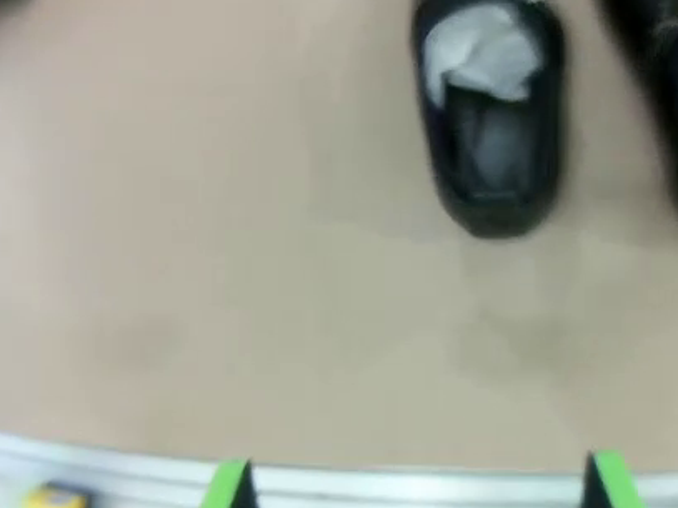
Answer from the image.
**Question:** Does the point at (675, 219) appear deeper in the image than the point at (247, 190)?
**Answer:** Nope.

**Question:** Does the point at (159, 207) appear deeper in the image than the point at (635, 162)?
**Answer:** Yep.

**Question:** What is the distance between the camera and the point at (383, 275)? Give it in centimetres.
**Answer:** 39 centimetres.

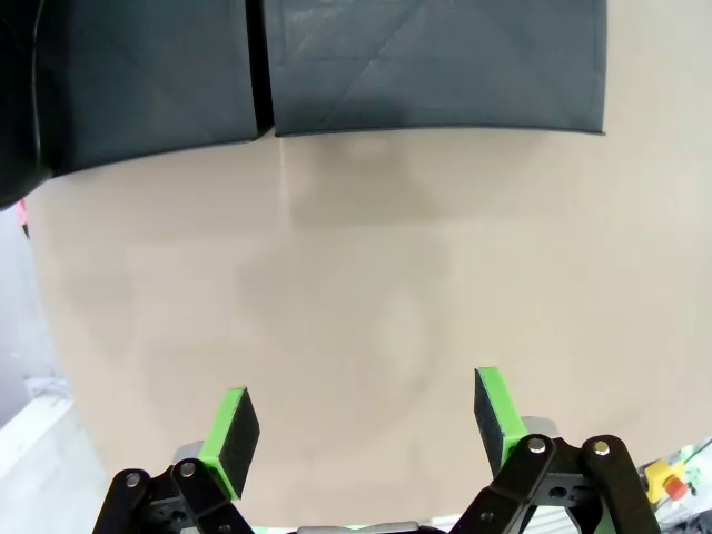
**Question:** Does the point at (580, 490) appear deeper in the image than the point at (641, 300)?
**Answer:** Nope.

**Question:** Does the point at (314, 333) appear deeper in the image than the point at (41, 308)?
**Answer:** Nope.

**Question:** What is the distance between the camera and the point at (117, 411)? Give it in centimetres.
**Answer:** 34 centimetres.

